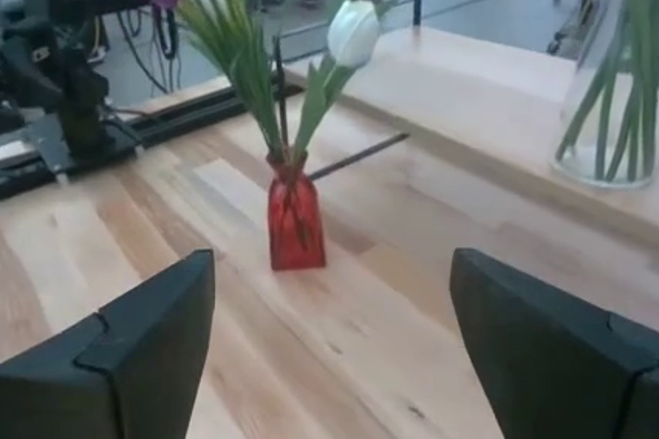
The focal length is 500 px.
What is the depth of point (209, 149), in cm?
70.1
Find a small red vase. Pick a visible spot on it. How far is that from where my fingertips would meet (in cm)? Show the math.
Where the fingertips would meet: pixel (335, 267), depth: about 10.9 cm
Small red vase: pixel (296, 240), depth: about 45.7 cm
Ahead = object depth - fingertip depth = 45.7 - 10.9 = 34.8 cm
Right of the fingertips: about -0.2 cm
Down from the fingertips: about 3.4 cm
Straight-line distance = sqrt(ahead^2 + right^2 + down^2) = sqrt(34.8^2 + (-0.2)^2 + 3.4^2) = 35.0 cm
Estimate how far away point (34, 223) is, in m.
0.582
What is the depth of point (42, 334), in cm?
43.4
